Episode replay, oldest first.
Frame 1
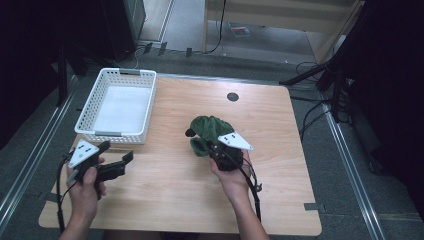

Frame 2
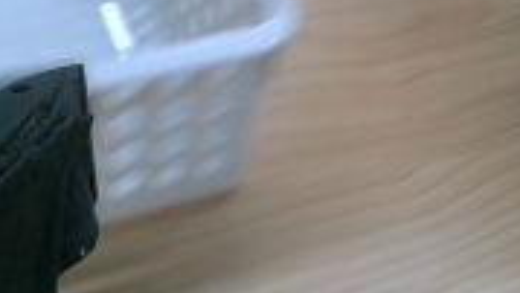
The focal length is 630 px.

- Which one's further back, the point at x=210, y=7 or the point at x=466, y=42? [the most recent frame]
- The point at x=466, y=42
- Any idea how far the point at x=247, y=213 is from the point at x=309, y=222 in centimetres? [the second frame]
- 2.3 centimeters
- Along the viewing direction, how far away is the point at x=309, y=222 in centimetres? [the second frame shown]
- 23.8 centimeters
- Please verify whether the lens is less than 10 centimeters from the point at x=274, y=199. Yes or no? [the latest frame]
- No
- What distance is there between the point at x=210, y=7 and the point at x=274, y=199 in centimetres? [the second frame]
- 7.8 centimeters
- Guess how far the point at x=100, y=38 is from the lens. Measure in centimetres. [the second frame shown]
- 29.3 centimeters
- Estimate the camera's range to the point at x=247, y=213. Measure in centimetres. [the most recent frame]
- 23.7 centimeters
